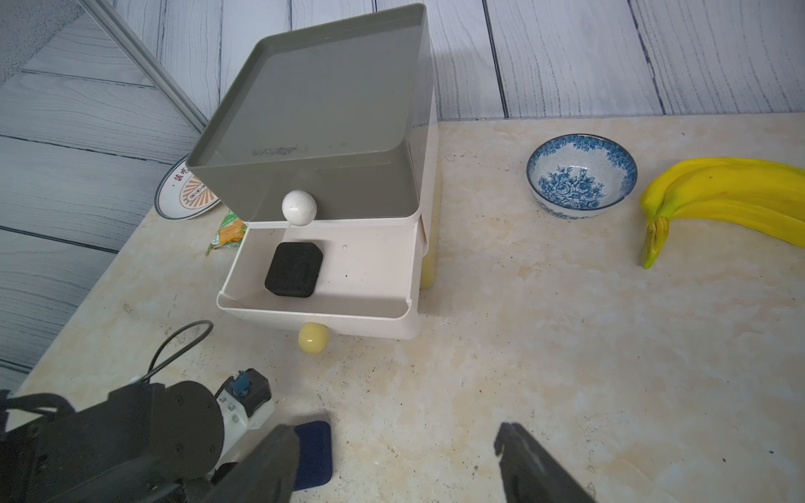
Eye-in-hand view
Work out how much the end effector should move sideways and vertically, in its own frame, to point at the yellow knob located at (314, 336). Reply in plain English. Move the gripper 7.9 centimeters left and 8.2 centimeters down.
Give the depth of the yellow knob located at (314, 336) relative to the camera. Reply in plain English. Around 26.2 centimeters.
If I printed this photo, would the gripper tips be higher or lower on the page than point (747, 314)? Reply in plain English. In the photo, the gripper tips appear lower than point (747, 314).
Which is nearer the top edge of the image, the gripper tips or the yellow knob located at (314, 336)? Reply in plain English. The yellow knob located at (314, 336) is closer to the top edge than the gripper tips.
